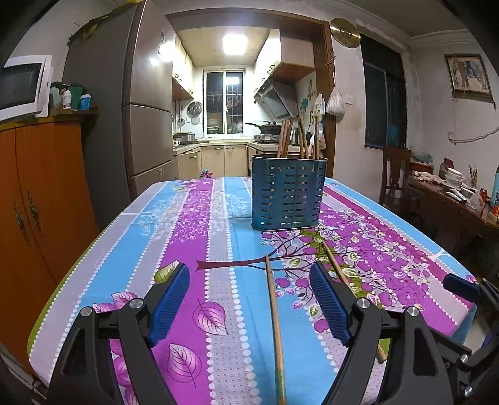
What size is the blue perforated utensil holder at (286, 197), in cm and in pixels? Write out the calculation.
Real span ~ 13.6 cm
Edges: (252, 191), (322, 193)
Span in the image = sqrt((322 - 252)**2 + (193 - 191)**2) = 70 px
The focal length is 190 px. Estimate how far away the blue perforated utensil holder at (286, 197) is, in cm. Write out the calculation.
Distance = focal length * real span / span in the image = 190 * 13.6 / 70 = 36.9 cm
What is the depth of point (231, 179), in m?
0.74
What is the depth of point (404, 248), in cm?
28.9
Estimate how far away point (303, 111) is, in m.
1.97
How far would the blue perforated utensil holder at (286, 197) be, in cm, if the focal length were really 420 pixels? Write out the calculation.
Distance = focal length * real span / span in the image = 420 * 13.6 / 70 = 81.6 cm
